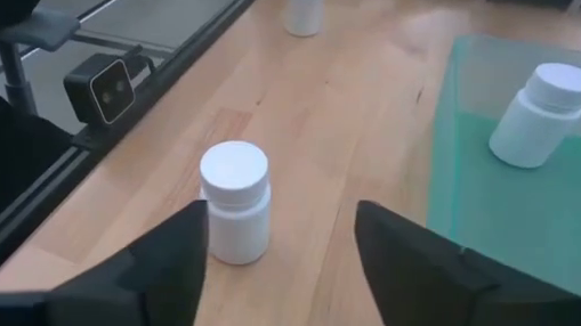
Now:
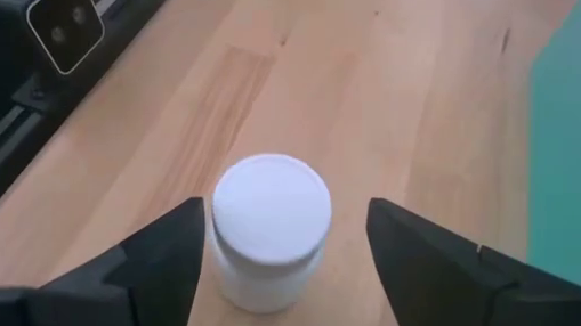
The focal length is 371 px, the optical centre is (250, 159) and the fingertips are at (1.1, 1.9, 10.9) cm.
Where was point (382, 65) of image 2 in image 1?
[329, 115]
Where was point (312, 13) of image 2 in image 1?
[280, 84]
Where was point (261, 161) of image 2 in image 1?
[229, 145]
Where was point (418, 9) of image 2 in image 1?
[356, 79]
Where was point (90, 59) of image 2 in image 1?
[124, 117]
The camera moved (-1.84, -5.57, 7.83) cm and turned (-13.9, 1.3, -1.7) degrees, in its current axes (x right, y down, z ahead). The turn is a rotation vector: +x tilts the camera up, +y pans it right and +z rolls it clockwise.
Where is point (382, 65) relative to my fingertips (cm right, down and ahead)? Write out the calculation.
Match in image 1: (329, 115)
Lens distortion: small
Corrected for the turn = (329, 115) rotated by (13.9, -1.3, 1.7) degrees = (327, 22)
Disparity in x = 327 - 382 = -55 px
Pixels from centre = 327 - 250 = 77 px
Depth = (focal length * move right - pixels from centre * move ahead) / disparity = (371 * (-1.84) - 77 * 7.83) / (-55) = (-682.64 - 602.91) / (-55) = -1285.55 / (-55) = 23.4 cm
Right of the camera = (x - centre x) * depth / focal length = (382 - 250) * 23.4 / 371 = 8.3 cm
Down from the camera = (y - centre y) * depth / focal length = (65 - 159) * 23.4 / 371 = -5.9 cm
From the fingertips = (right, down, depth) - fingertips = (8.3, -5.9, 23.4) - (1.1, 1.9, 10.9) = (7.2, -7.8, 12.5) cm
Between the fingers? no
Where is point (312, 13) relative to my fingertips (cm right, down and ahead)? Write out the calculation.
Match in image 1: (280, 84)
Lens distortion: small
Corrected for the turn = (280, 84) rotated by (13.9, -1.3, 1.7) degrees = (277, -15)
Disparity in x = 277 - 312 = -35 px
Pixels from centre = 277 - 250 = 27 px
Depth = (focal length * move right - pixels from centre * move ahead) / disparity = (371 * (-1.84) - 27 * 7.83) / (-35) = (-682.64 - 211.41) / (-35) = -894.05 / (-35) = 25.5 cm
Right of the camera ≈ 4.3 cm
Down from the camera ≈ -10.2 cm
From the fingertips = (right, down, depth) - fingertips = (4.3, -10.2, 25.5) - (1.1, 1.9, 10.9) = (3.2, -12.1, 14.6) cm
Between the fingers? no
